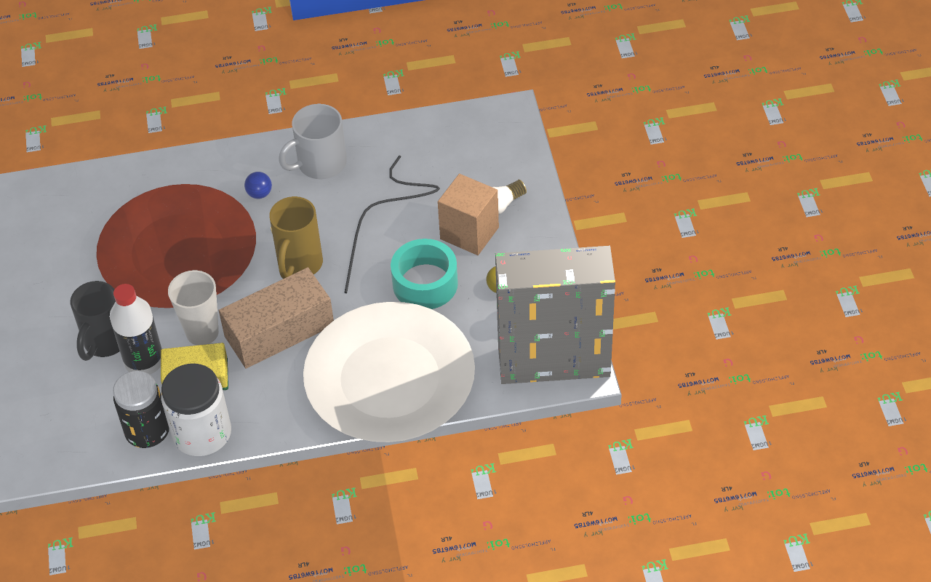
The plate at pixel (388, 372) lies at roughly 2.72 m from the camera.
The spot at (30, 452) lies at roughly 2.66 m from the camera.
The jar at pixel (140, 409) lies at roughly 2.58 m from the camera.
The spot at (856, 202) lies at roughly 4.08 m from the camera.
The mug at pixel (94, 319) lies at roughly 2.69 m from the camera.
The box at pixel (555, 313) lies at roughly 2.58 m from the camera.
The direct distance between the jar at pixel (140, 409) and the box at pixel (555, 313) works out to 0.59 m.
